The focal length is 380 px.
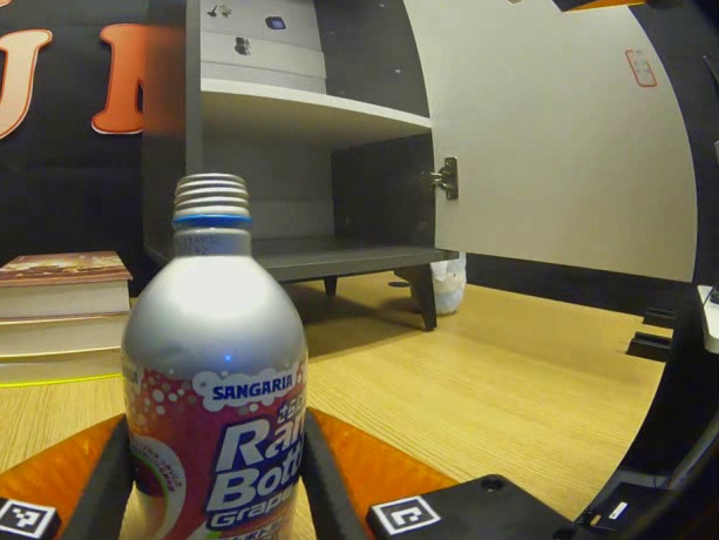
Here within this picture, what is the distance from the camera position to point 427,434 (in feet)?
0.960

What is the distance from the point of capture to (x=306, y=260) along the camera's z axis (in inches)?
15.92

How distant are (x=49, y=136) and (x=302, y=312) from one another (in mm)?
605

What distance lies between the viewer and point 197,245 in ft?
0.336

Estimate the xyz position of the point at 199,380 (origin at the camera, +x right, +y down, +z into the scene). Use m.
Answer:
(-0.039, 0.033, 0.087)

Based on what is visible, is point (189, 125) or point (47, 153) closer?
point (189, 125)

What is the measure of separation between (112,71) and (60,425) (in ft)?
2.358

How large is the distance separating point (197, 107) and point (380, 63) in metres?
0.405

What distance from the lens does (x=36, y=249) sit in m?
0.508

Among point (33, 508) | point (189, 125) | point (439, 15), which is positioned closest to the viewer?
point (33, 508)

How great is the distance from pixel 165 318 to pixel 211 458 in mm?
49

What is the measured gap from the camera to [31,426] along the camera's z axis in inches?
7.70

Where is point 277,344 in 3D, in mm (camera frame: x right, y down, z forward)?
(-22, 24, 100)

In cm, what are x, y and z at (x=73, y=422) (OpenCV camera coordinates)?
(-22.5, 15.8, 22.6)

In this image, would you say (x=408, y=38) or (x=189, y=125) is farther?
(x=408, y=38)

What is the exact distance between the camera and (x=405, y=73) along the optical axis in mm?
517

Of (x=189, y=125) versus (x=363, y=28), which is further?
(x=363, y=28)

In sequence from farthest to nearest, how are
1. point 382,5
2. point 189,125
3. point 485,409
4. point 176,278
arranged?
point 382,5 → point 485,409 → point 189,125 → point 176,278

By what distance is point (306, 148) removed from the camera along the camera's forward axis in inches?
25.52

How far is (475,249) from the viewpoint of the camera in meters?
0.468

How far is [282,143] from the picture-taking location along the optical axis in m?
0.596

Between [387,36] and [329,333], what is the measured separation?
0.543m

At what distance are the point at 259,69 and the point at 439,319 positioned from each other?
1.919ft
